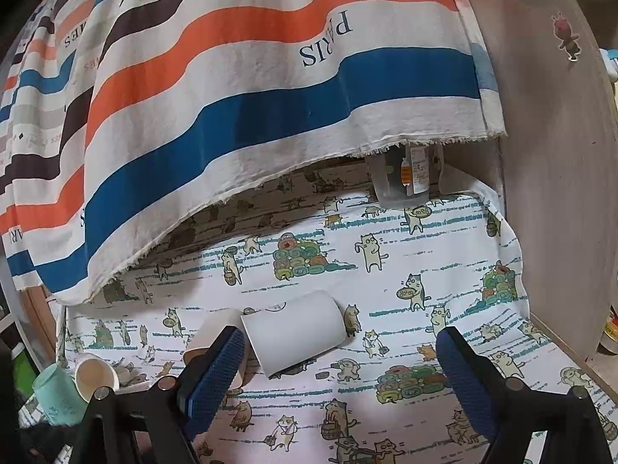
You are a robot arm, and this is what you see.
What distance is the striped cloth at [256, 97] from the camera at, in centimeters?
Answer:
25.4 cm
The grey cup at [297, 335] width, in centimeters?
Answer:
7.4 cm
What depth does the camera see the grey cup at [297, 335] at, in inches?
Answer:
11.1 in
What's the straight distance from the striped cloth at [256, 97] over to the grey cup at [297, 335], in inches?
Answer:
11.0 in
